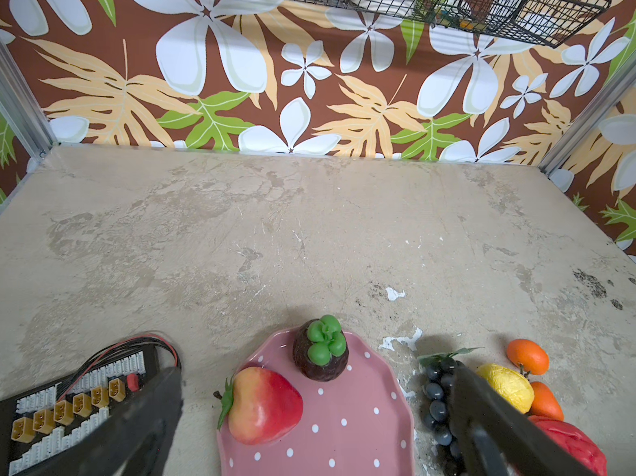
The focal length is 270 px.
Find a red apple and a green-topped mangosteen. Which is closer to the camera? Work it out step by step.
Red apple: at (265, 407), depth ≈ 24.3 cm
Green-topped mangosteen: at (322, 353), depth ≈ 27.3 cm
Comparison: 24.3 < 27.3
Closer to the camera: red apple
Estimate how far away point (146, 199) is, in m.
0.452
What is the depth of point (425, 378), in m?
0.340
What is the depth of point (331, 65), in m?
0.517
